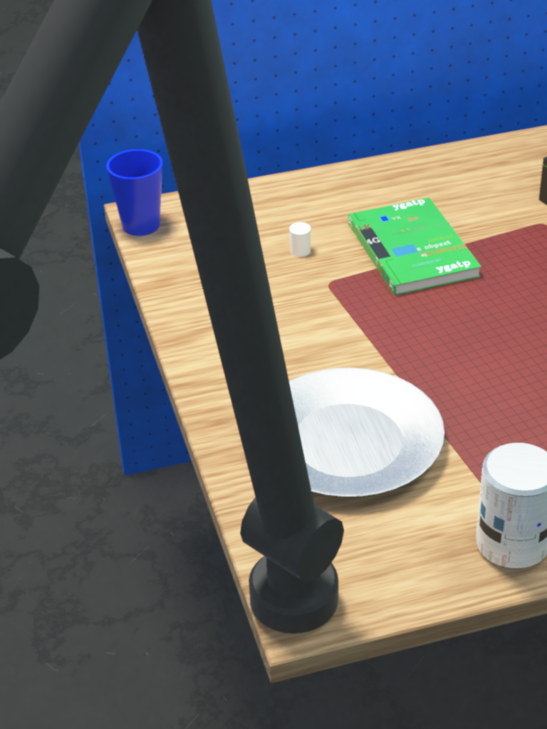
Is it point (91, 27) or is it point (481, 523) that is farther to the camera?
point (481, 523)

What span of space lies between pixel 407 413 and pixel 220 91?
70.4cm

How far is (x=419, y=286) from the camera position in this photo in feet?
5.765

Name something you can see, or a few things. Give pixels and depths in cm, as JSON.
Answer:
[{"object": "book", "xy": [413, 245], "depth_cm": 180.5}, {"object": "plate", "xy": [364, 430], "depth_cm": 155.4}]

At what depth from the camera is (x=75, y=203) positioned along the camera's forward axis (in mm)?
3073

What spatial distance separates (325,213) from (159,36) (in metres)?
1.028

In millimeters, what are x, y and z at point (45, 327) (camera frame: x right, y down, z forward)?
(-445, -72, 2732)

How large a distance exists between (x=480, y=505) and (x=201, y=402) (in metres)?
0.376

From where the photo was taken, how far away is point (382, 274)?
5.833ft

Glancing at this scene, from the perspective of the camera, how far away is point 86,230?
2992 millimetres

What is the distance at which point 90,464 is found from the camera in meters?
2.429

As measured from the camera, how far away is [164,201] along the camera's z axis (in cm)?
193.5

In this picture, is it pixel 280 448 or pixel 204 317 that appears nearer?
pixel 280 448

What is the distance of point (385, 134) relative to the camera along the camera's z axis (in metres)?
2.124

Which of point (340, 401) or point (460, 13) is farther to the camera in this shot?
point (460, 13)

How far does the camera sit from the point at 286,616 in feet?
4.334

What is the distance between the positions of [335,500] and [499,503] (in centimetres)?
20.3

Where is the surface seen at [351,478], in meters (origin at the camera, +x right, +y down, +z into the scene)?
(0.083, 0.122, 1.494)
